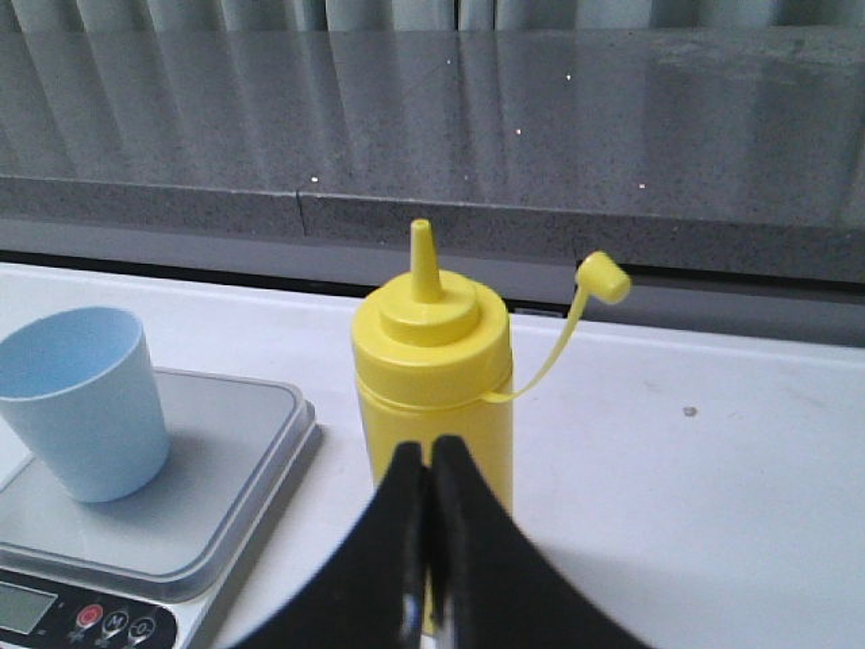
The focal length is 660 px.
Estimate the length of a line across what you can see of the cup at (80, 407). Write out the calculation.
Real size ≈ 10.1 cm
Opposite edges: (58, 313), (102, 501)
Apparent size = √((102 − 58)² + (501 − 313)²) = 193 px
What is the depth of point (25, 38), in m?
1.166
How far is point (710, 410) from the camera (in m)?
0.435
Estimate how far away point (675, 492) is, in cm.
38.2
